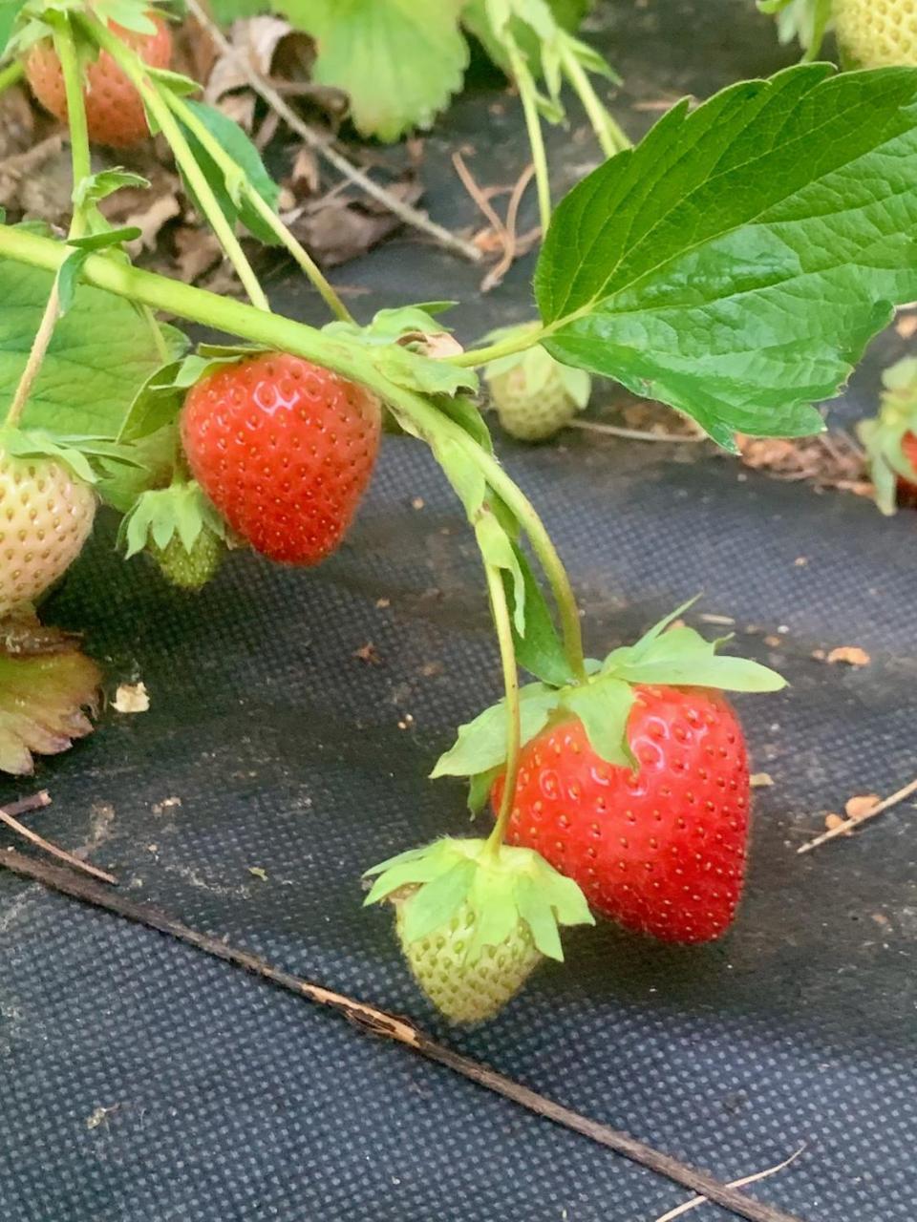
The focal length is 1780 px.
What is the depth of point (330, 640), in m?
0.289
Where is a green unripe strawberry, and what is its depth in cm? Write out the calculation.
Position in the image: (476, 920)
Opposite edges: (366, 901), (593, 923)
Size in pixels = √((593 − 366)² + (923 − 901)²) = 228 px
Real size ≈ 2.7 cm
Depth = focal length × real size ÷ size in pixels = 1780 × 2.7 ÷ 228 = 21.1 cm
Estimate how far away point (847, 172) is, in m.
0.212
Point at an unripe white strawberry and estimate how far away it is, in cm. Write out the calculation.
Position in the image: (466, 973)
Opposite edges: (405, 956), (529, 976)
Size in pixels = √((529 − 405)² + (976 − 956)²) = 126 px
Real size ≈ 1.5 cm
Depth = focal length × real size ÷ size in pixels = 1780 × 1.5 ÷ 126 = 21.2 cm
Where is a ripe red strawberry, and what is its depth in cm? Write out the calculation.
Position in the image: (643, 814)
Opposite edges: (543, 731), (738, 893)
Size in pixels = √((738 − 543)² + (893 − 731)²) = 254 px
Real size ≈ 3.2 cm
Depth = focal length × real size ÷ size in pixels = 1780 × 3.2 ÷ 254 = 22.4 cm
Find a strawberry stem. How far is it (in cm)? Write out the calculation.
Position in the image: (179, 151)
Opposite edges: (86, 13), (269, 309)
Size in pixels = √((269 − 86)² + (309 − 13)²) = 348 px
Real size ≈ 4.8 cm
Depth = focal length × real size ÷ size in pixels = 1780 × 4.8 ÷ 348 = 24.6 cm
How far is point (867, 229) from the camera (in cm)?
21.5
